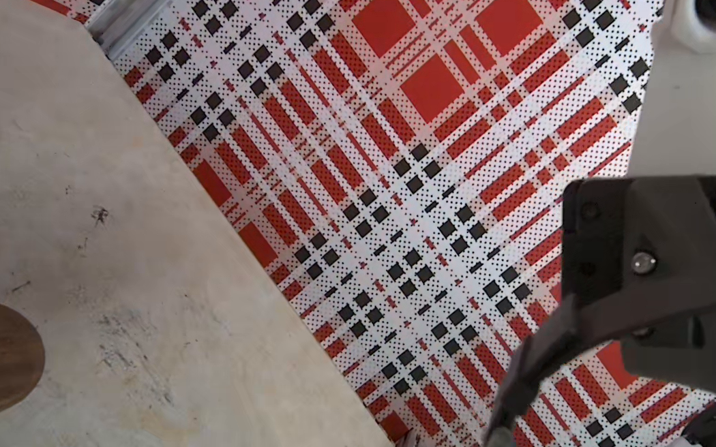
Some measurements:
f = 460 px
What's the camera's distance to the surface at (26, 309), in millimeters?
363 millimeters.

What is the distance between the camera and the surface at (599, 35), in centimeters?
63.2 centimeters.

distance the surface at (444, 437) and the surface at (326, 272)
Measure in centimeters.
31.2 centimeters.

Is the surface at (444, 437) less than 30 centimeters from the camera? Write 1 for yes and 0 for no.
0

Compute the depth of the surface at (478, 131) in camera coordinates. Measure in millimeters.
676 millimeters.

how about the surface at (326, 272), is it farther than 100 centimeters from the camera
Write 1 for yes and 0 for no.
0

